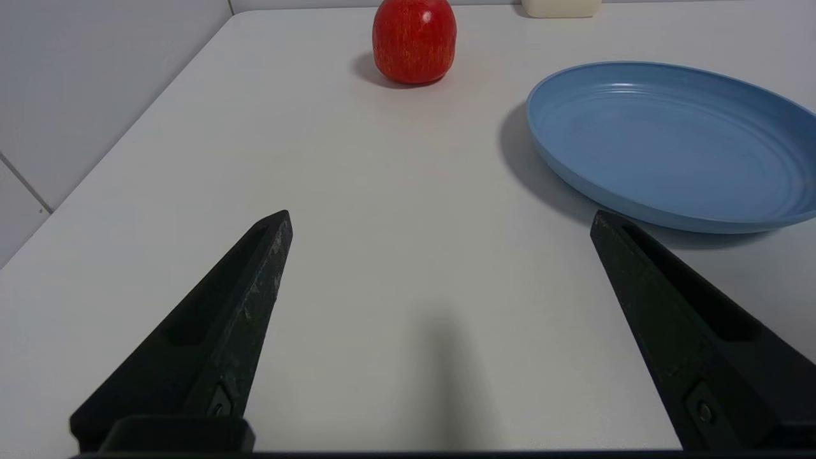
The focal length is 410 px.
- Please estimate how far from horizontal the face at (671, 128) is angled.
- 2 degrees
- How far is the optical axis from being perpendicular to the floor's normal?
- 45 degrees
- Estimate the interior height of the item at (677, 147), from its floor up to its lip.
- 2.3 centimetres
